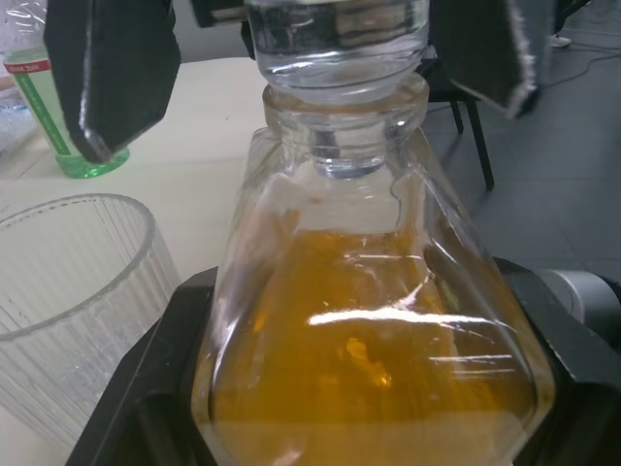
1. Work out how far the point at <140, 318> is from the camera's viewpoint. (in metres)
0.119
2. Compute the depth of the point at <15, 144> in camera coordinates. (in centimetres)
39.4
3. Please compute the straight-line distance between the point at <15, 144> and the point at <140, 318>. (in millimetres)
393
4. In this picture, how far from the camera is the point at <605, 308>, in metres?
0.330
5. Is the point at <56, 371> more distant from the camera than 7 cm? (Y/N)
Y
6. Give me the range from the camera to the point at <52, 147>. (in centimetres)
34.2
